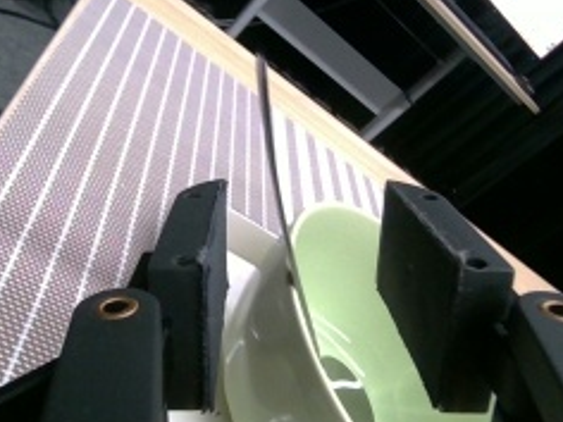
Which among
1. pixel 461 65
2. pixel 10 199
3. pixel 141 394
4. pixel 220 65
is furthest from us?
pixel 461 65

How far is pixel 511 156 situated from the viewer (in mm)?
2608

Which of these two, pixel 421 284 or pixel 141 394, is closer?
pixel 141 394

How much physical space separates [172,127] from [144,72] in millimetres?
44

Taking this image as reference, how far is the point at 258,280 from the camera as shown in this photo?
175 mm

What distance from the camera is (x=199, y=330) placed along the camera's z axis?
75mm

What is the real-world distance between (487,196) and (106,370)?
1.77 meters

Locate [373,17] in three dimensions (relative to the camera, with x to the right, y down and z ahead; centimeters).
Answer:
(38.2, -80.8, 214.7)

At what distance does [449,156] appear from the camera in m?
2.68

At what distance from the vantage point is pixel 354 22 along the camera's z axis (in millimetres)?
2167

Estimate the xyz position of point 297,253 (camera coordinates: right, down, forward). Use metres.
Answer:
(0.006, 0.017, 0.206)

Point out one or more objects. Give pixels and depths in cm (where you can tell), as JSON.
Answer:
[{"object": "spoon handle", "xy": [270, 141]}, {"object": "bowl", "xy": [351, 265], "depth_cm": 23.3}]

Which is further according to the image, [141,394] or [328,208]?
[328,208]

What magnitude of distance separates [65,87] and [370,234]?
163 millimetres

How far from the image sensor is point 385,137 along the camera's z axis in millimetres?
2651

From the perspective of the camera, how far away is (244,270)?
0.26m

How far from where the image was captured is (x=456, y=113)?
2.54 m

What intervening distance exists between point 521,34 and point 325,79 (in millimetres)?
879
